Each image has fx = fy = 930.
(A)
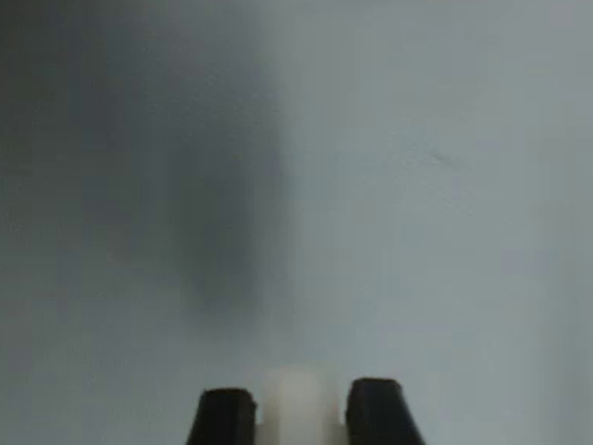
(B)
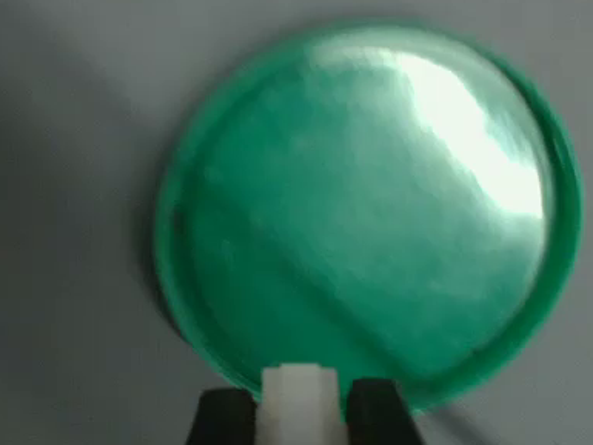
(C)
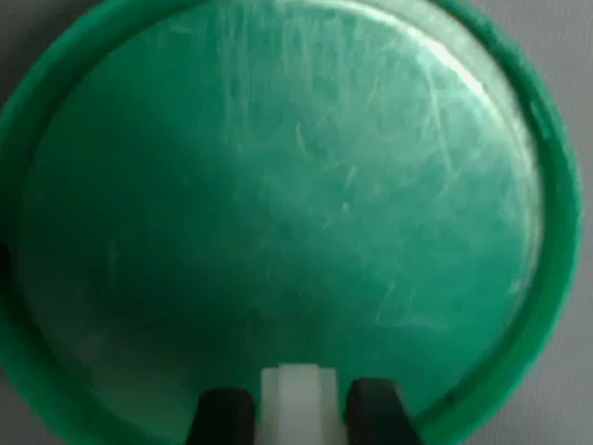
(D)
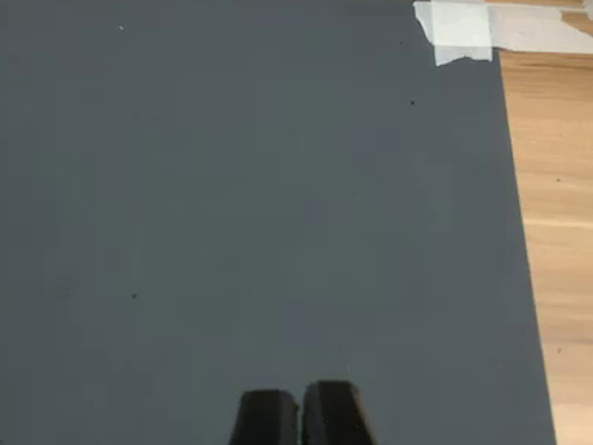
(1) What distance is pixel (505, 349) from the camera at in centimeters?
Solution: 40.3
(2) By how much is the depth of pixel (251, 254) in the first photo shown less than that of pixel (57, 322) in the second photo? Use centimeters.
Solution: 5.0
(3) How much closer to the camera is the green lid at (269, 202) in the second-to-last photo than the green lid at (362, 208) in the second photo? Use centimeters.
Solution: 6.0
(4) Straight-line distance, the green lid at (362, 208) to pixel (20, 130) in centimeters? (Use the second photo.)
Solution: 7.1
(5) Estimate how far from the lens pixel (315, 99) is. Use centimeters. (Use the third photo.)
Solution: 13.1
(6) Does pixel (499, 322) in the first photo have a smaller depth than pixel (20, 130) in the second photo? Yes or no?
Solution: Yes.
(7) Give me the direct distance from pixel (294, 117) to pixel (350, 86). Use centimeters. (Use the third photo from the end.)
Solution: 1.3
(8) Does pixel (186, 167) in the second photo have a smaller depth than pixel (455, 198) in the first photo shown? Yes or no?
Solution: No.
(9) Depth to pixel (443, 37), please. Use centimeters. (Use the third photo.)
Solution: 13.0
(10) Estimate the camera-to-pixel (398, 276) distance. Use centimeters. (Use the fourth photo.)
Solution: 41.4
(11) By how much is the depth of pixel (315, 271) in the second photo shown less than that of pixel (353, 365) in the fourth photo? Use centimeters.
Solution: 19.2
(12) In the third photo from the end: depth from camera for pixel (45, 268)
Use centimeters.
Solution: 19.3
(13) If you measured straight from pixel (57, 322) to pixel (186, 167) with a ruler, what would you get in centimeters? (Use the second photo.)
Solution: 4.4
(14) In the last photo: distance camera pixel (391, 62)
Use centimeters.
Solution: 47.2
